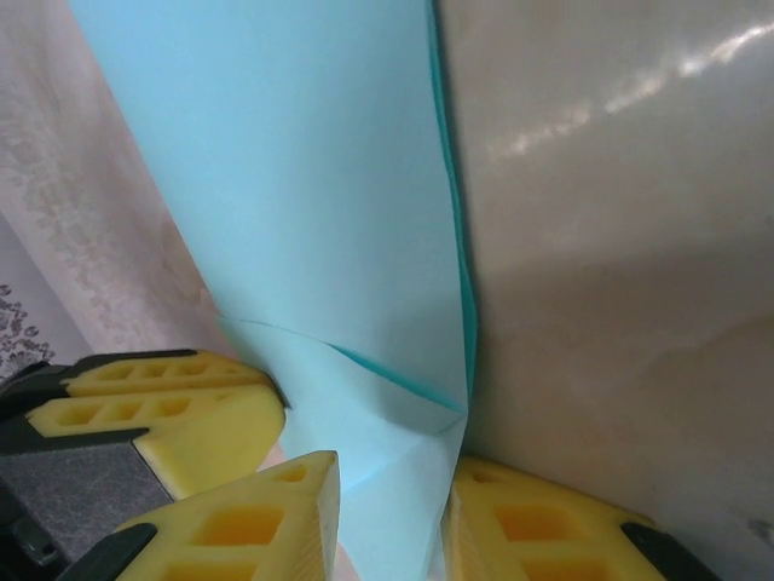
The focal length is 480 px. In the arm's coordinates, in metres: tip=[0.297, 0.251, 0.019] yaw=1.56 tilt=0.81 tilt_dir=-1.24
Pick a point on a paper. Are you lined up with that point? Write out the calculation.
Paper: pixel (286, 120)
Going straight down, the gripper lands at: (416, 450)
Error right in the picture ≈ -0.032 m
Error up in the picture ≈ 0.060 m
Picture right, in the arm's axes = (cos(yaw), sin(yaw)) = (cos(1.56), sin(1.56)) = (0.011, 1.000)
Picture up, in the arm's axes = (-sin(yaw), cos(yaw)) = (-1.000, 0.011)
Move = error right × picture right + error up × picture up = -0.032 × (0.011, 1.000) + 0.060 × (-1.000, 0.011) = (-0.060, -0.031) m
Target = tip + move = (0.297, 0.251) + (-0.060, -0.031) = (0.237, 0.220) m
Length of the move = √((-0.060)² + (-0.031)²) = 0.068 m
Lined up (within 0.02 m)? 0.068 ≥ 0.02, so no
